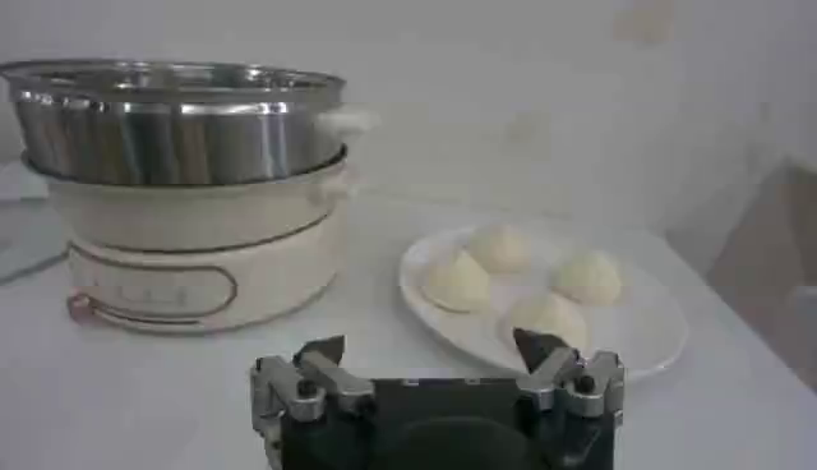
Estimate how far the plate seen at (x=640, y=328) lies from the cream-white baozi seen at (x=455, y=282) in the physical scene. Report lengths in cm.
Answer: ~19.9 cm.
Verify: width of the cream-white baozi seen at (x=455, y=282) > 12 cm? True or false?
Answer: False.
At what distance from the camera does the plate seen at (x=640, y=328) appear? Report lengths in cm.
Answer: ~43.2 cm.
